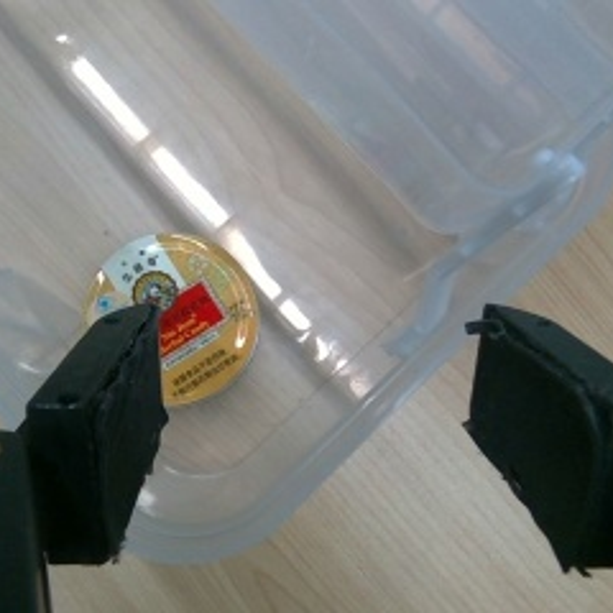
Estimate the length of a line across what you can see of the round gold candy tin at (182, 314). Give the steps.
Physical span ≈ 6.8 cm
Edge pixels: (121, 250), (238, 371)
Span in the image = √((238 - 121)² + (371 - 250)²) = 168 px
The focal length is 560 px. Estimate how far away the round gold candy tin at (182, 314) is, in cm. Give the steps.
Distance from the camera = focal length × physical span / span in the image = 560 × 6.8 / 168 = 22.7 cm
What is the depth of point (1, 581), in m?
0.048
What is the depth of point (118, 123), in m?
0.261
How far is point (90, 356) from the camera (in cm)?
7.9
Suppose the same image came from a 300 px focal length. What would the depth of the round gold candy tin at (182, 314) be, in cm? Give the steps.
Distance from the camera = focal length × physical span / span in the image = 300 × 6.8 / 168 = 12.1 cm
